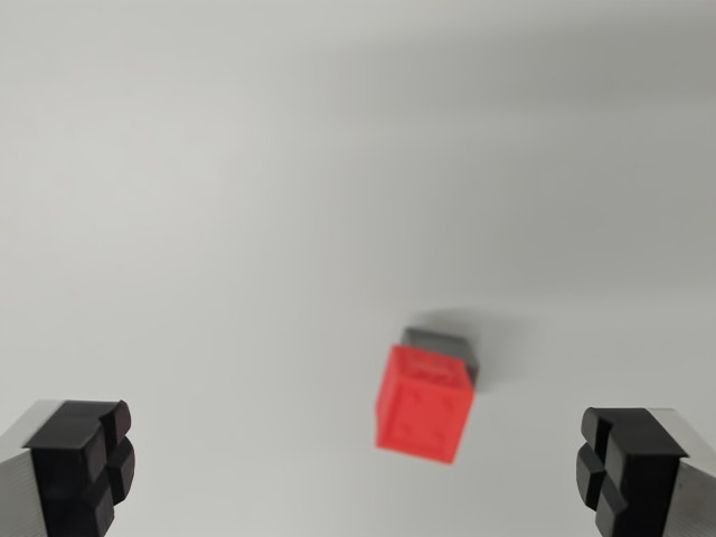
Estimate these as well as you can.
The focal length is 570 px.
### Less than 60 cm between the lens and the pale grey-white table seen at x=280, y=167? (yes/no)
yes

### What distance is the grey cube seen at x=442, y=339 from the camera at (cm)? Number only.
47

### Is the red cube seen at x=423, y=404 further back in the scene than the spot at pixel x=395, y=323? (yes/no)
no

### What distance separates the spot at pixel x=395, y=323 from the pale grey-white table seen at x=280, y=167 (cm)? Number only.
16

